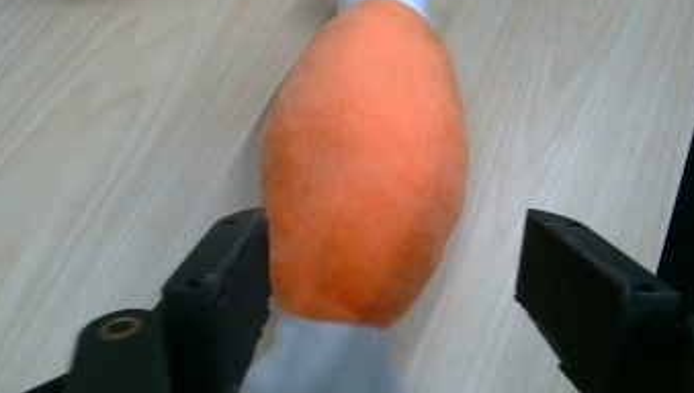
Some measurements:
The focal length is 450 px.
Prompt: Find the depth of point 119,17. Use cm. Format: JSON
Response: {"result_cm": 20.8}

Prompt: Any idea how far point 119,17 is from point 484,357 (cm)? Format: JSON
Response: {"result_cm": 21.9}

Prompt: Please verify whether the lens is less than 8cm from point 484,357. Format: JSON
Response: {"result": false}

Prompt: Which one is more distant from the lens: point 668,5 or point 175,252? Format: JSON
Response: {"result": "point 668,5"}

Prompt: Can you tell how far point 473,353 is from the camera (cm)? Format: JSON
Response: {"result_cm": 17.4}

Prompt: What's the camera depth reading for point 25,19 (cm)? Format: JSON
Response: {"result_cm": 20.4}

